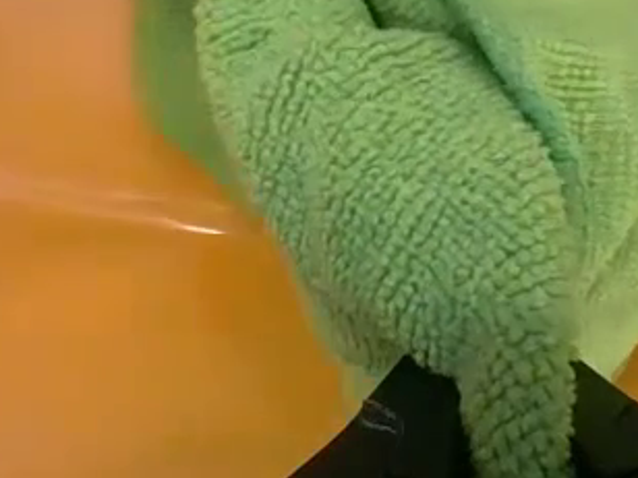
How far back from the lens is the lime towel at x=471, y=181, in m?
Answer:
Somewhere near 0.083 m.
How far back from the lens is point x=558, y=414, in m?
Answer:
Somewhere near 0.070 m.
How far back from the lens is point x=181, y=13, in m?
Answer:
Somewhere near 0.185 m.
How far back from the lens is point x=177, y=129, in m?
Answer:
Somewhere near 0.207 m.
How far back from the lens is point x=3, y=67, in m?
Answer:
Somewhere near 0.201 m.
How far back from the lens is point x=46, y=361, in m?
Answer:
Somewhere near 0.184 m.
